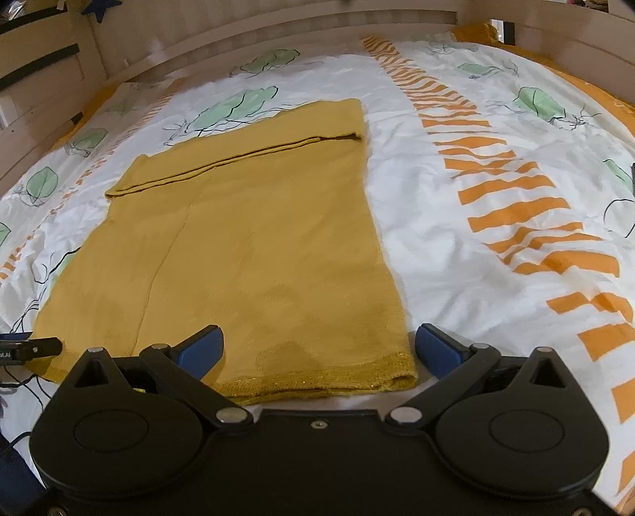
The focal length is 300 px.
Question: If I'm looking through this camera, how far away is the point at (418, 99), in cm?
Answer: 44.0 cm.

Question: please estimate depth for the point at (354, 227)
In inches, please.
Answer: 9.1 in.

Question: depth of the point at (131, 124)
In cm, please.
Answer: 86.7 cm.

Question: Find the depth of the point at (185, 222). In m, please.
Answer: 0.296 m.

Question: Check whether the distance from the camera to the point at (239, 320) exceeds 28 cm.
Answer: No.

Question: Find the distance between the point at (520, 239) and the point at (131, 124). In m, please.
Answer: 1.209 m.

